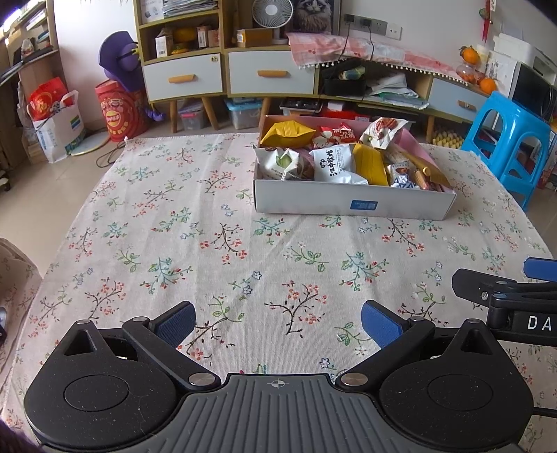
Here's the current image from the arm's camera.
Estimate the real-world distance between the point at <387, 304> and the point at <134, 90>. In centimeters, please. No need to be exact. Don't use digits. one hundred thirty-eight centimetres
Find which of the point at <423, 275> and the point at <210, 331> lies farther from the camera. the point at <423, 275>
Please verify whether the lens is less than 40 centimetres from the point at <208, 63>. no
How far from the camera would you say the point at <134, 90> is? In centimeters, please. No need to be exact. Don't use digits. ninety-nine centimetres
I want the one farther from the camera, the point at <317, 68> or the point at <95, 97>. the point at <95, 97>
